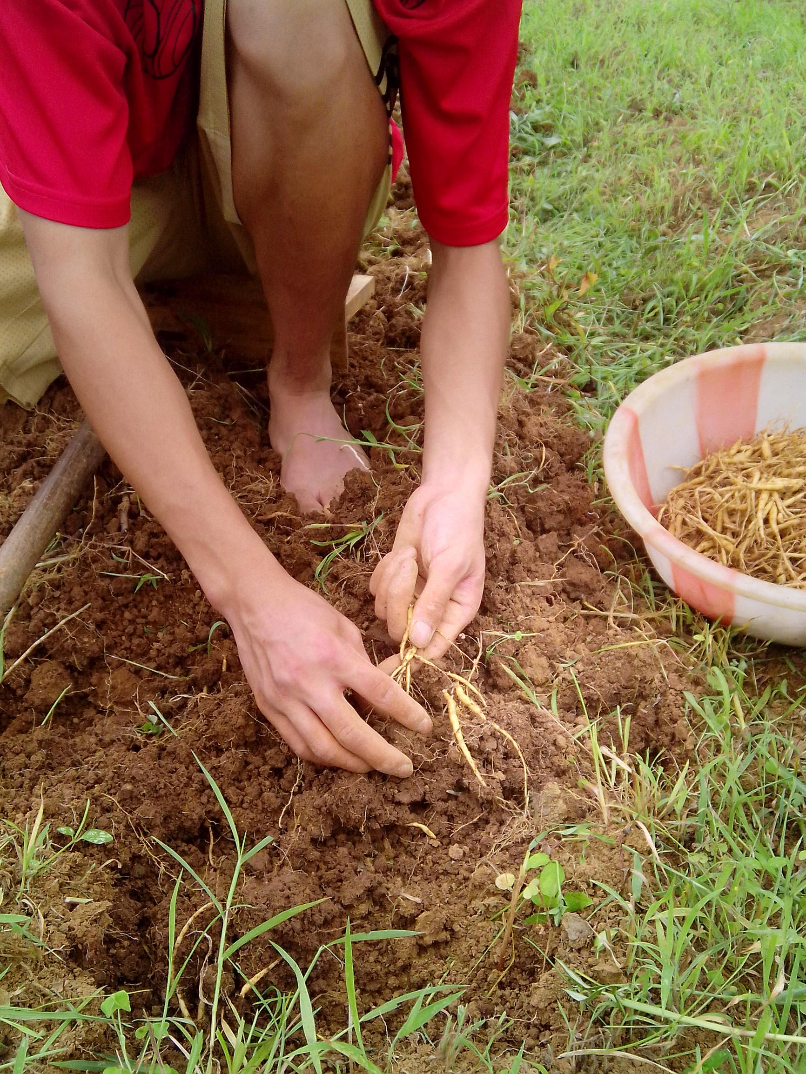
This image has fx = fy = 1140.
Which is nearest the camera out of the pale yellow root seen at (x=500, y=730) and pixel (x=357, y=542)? The pale yellow root seen at (x=500, y=730).
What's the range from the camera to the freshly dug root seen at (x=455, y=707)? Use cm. The camera is 75.0 centimeters from the freshly dug root seen at (x=455, y=707).
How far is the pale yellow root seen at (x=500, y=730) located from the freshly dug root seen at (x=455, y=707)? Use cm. Approximately 3.3 centimeters.
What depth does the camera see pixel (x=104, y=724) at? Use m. 0.791 meters from the camera.
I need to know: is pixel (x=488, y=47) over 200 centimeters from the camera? No.
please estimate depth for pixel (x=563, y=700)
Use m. The camera is 0.797 meters from pixel (x=563, y=700).
